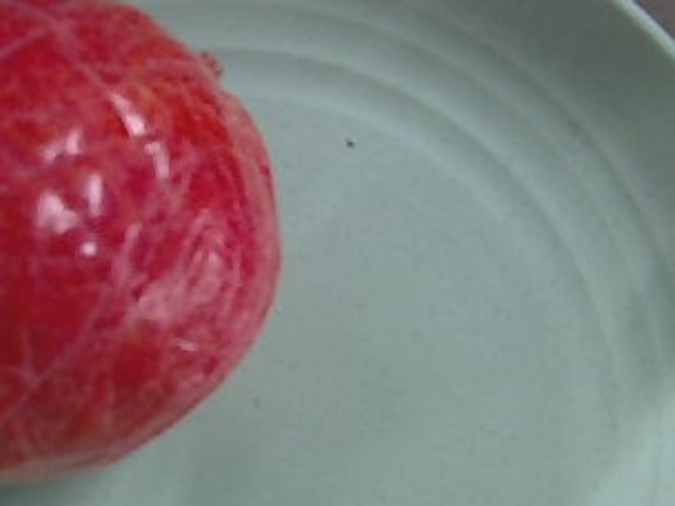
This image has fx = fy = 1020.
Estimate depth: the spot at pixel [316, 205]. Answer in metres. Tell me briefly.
Relative to the camera, the spot at pixel [316, 205] sits at a depth of 0.205 m.

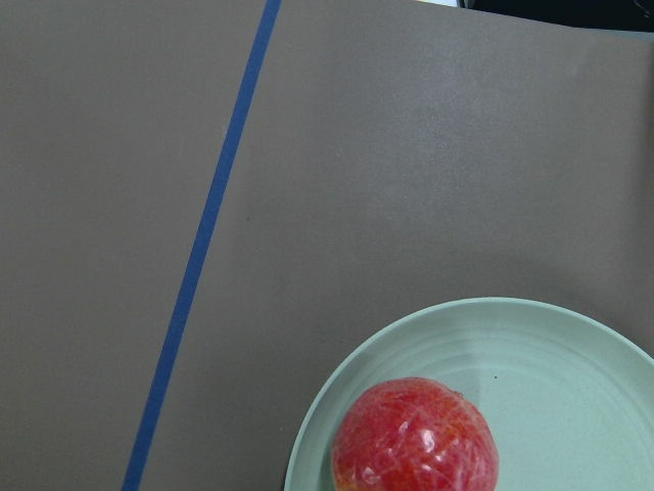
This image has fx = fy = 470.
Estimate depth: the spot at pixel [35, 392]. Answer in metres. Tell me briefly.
Relative to the camera, the spot at pixel [35, 392] sits at a depth of 0.296 m.

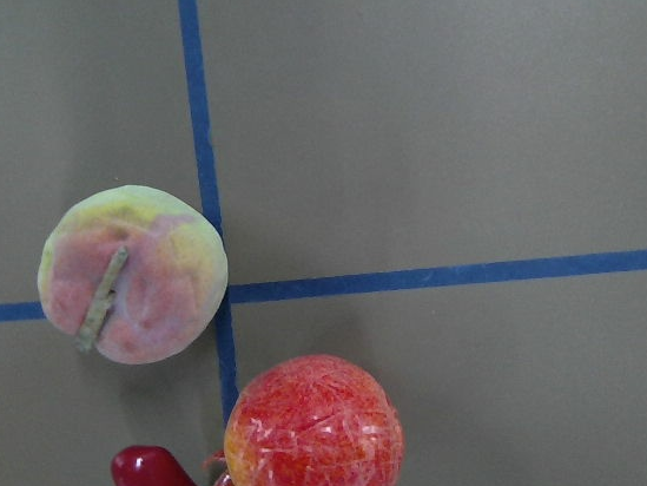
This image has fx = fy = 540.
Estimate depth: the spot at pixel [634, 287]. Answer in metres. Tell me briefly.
Relative to the camera, the spot at pixel [634, 287] sits at a depth of 0.261 m.

